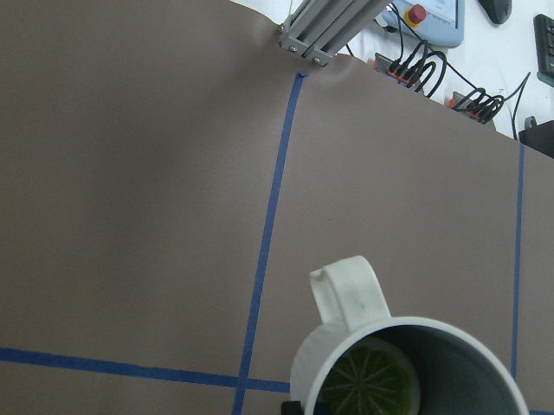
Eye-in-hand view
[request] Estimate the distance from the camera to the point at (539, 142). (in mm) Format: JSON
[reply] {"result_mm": 773}
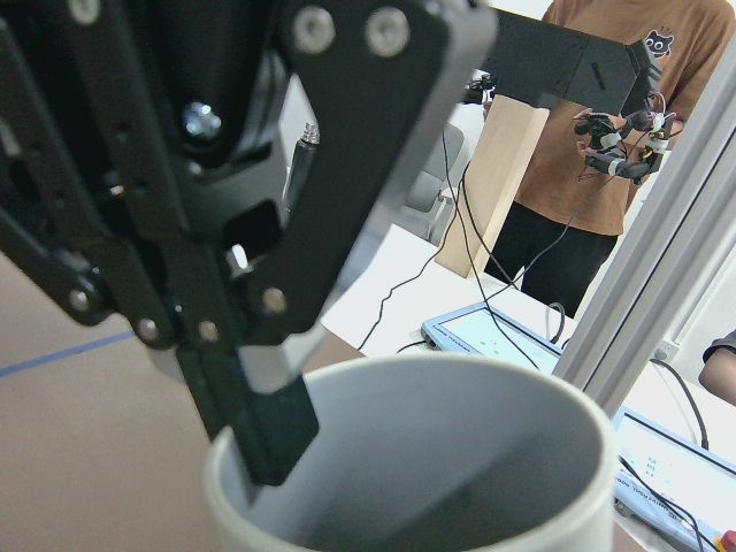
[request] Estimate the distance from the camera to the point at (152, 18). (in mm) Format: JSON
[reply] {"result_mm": 93}
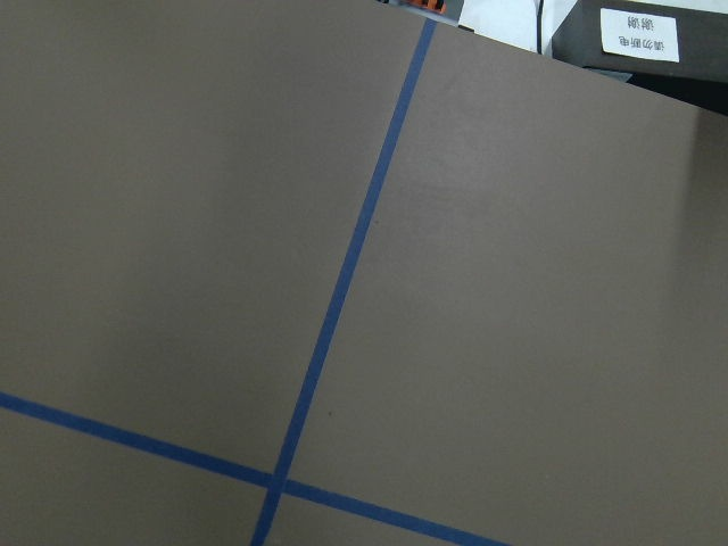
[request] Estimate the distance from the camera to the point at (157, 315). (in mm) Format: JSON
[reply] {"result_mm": 389}
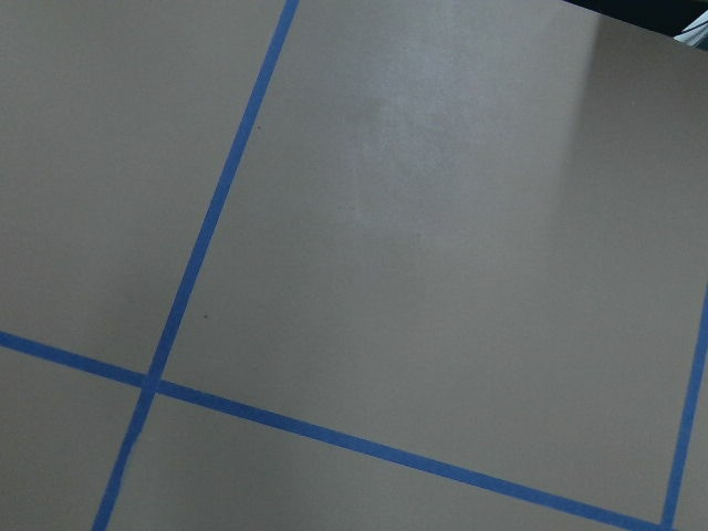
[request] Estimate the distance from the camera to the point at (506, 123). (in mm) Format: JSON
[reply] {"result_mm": 419}
